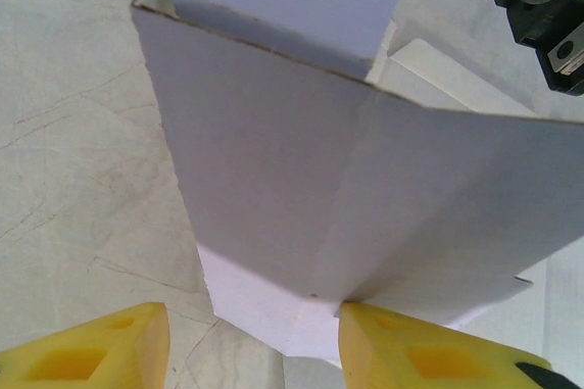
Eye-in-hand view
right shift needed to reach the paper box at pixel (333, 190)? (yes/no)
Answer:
yes
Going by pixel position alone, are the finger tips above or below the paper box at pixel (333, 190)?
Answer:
below
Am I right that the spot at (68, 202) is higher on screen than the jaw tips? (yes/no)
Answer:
yes
